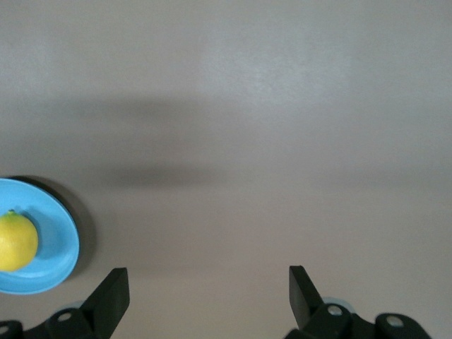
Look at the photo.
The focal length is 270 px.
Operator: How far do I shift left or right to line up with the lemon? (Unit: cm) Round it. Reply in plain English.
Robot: The side offset from the fingertips to the lemon works out to 29 centimetres to the left.
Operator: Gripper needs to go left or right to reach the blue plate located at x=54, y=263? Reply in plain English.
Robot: Measured against the claw, the blue plate lies left.
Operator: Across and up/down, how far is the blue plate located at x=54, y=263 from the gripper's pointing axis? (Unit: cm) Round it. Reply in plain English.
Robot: The alignment correction needed for the blue plate located at x=54, y=263 in the gripper's frame is 27 centimetres to the left and 12 centimetres down.
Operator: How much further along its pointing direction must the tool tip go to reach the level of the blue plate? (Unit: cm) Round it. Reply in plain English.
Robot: Only counting the approach direction, the blue plate is forward of the fingertip plane by 27 centimetres.
